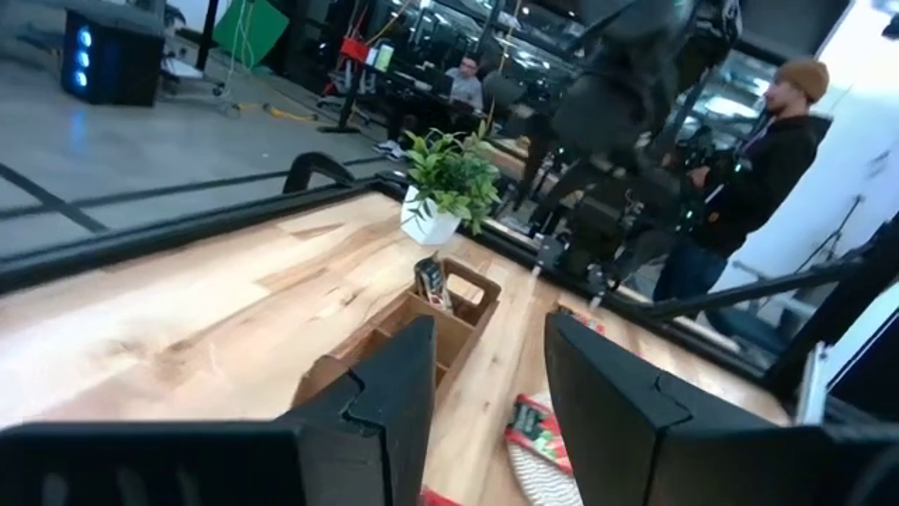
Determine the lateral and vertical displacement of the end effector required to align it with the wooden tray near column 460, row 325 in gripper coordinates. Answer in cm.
left: 0.4 cm and down: 13.5 cm
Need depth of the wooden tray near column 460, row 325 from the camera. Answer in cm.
39.8 cm
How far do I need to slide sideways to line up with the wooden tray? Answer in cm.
left: 0.4 cm
